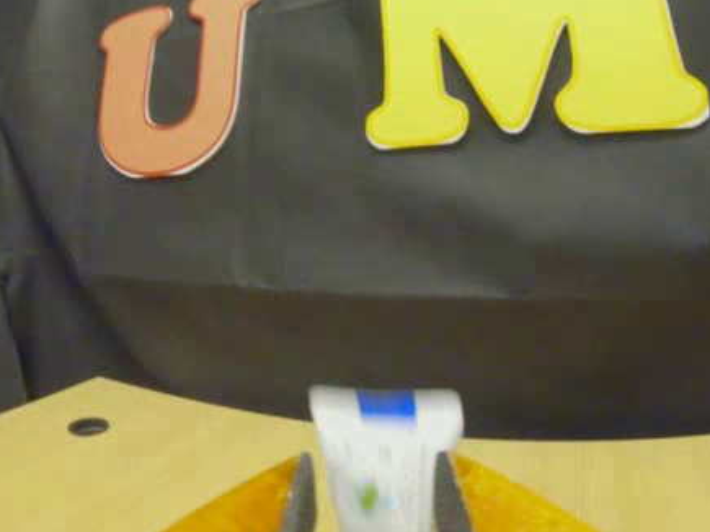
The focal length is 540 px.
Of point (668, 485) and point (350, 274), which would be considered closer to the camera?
point (668, 485)

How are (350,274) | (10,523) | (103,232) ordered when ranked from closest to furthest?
(10,523) < (350,274) < (103,232)

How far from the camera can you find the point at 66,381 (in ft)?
2.825

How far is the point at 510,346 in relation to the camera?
502mm

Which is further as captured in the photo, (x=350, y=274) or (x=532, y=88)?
(x=350, y=274)

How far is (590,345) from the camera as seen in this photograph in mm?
469

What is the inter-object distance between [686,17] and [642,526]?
1.716ft

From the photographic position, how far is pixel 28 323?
912mm

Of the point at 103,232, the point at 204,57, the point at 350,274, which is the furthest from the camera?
the point at 103,232

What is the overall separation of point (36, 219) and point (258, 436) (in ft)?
2.108

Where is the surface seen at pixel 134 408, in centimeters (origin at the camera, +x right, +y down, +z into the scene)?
(-30.0, 22.6, 64.4)

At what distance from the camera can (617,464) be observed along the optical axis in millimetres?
432

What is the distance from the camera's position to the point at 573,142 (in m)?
0.453

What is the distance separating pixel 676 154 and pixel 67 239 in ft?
2.890

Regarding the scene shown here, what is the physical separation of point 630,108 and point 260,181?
0.421 meters

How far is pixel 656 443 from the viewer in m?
0.449

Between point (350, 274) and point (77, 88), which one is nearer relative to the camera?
point (350, 274)

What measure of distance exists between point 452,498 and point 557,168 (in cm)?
42.0

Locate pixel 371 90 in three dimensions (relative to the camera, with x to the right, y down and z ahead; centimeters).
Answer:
(1.7, -21.8, 54.4)

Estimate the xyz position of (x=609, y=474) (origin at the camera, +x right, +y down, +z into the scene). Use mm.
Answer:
(237, 232, 418)

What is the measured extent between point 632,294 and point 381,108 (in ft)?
1.113

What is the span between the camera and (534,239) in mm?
477

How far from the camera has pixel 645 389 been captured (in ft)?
1.489
